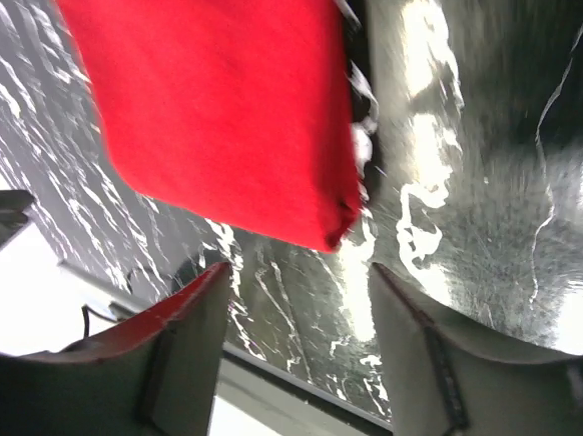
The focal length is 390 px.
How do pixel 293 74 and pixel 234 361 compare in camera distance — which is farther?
pixel 234 361

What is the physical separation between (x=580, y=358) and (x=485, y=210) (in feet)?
0.486

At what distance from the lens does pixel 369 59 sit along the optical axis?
169mm

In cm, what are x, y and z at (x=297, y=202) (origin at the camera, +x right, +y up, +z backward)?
(0.3, 0.8, -20.2)

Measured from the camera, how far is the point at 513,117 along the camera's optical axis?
0.146 meters

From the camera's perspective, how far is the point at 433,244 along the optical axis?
202mm

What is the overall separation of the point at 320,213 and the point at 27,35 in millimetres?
320

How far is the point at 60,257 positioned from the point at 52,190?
23.8 cm

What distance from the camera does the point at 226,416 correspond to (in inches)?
24.07

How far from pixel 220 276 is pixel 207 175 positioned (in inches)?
4.85

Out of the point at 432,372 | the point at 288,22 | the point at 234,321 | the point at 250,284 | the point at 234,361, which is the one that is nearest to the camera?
the point at 432,372

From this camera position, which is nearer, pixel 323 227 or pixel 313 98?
pixel 313 98

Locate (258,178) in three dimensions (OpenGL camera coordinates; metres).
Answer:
(-0.017, 0.021, -0.212)

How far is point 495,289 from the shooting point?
7.60 inches

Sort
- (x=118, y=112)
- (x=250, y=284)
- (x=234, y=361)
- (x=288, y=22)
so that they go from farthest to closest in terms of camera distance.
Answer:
1. (x=234, y=361)
2. (x=250, y=284)
3. (x=118, y=112)
4. (x=288, y=22)

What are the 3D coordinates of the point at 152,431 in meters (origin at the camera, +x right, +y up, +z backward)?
(-0.025, -0.038, -0.070)

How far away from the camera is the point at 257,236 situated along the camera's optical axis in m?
0.296

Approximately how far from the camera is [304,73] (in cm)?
17.0

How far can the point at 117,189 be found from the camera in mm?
403

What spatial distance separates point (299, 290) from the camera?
30.2 cm

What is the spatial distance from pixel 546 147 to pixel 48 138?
0.475m

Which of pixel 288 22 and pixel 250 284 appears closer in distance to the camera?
pixel 288 22

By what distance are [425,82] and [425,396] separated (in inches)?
4.98
